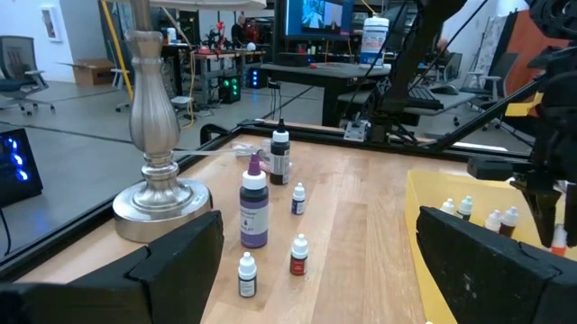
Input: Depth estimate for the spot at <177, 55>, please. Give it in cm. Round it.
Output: ~414 centimetres
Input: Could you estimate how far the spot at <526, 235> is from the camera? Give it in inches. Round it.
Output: ~16 inches
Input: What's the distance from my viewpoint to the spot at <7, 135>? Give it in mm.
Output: ~1815 millimetres
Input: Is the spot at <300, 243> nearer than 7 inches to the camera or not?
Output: No
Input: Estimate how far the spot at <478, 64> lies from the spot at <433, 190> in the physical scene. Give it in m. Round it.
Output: ~4.11 metres
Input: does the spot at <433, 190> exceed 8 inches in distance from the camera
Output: Yes
